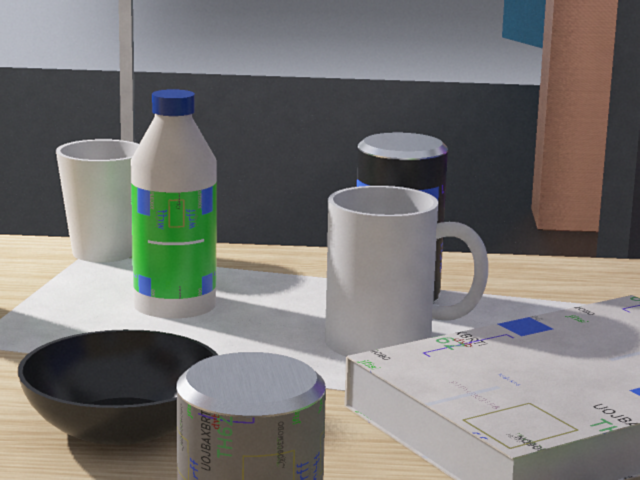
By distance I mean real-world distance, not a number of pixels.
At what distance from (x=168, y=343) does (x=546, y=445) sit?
0.259 metres

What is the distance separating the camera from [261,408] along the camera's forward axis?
24.19 inches

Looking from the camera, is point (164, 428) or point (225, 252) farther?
point (225, 252)

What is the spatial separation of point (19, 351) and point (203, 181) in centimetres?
17.5

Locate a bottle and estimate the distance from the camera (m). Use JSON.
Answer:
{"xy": [173, 213], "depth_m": 1.026}

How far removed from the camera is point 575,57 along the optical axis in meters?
3.564

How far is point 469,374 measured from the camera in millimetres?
875

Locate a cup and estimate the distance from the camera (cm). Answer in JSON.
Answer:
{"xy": [98, 198], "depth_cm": 114.4}

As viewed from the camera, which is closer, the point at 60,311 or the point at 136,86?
the point at 60,311

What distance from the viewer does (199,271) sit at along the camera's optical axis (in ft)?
3.437

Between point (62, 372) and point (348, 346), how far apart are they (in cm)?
19.9

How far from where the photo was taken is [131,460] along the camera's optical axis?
0.833 metres

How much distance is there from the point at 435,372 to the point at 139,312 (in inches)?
10.80

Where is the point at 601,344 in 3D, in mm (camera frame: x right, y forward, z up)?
(180, 928, -67)

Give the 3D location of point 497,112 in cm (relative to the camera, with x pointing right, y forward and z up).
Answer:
(61.5, 502.9, 44.2)

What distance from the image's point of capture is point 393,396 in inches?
33.99

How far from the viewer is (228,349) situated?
0.996 m

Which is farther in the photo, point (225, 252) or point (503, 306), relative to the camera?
point (225, 252)

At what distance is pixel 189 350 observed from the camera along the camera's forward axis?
2.977 ft
